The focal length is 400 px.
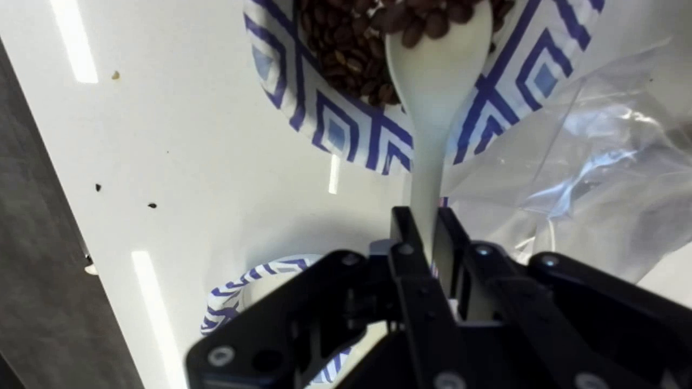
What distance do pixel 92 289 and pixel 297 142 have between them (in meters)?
1.728

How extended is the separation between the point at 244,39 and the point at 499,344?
17.6cm

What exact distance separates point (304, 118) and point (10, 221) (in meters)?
1.634

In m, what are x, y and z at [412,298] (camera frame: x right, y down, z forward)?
(0.016, 0.025, 0.097)

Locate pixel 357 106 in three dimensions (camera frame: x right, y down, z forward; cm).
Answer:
(0.4, -4.7, 20.8)

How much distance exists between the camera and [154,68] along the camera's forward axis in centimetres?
20.2

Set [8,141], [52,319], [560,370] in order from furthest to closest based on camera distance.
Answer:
1. [52,319]
2. [8,141]
3. [560,370]

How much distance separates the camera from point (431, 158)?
15.1 cm

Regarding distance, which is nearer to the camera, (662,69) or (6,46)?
(6,46)

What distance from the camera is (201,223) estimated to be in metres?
0.267

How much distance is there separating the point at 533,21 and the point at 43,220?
5.360 ft

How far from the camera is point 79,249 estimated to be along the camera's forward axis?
144.8 cm

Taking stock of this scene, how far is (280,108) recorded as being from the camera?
0.181 metres

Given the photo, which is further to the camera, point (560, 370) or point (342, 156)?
point (342, 156)

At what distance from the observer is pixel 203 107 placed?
0.712 ft

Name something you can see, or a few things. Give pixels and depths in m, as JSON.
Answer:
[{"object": "bean bowl", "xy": [330, 121], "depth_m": 0.194}, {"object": "white spoon", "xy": [439, 81], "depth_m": 0.142}]

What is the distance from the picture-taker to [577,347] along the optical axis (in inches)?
3.07

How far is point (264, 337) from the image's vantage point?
8.9 cm
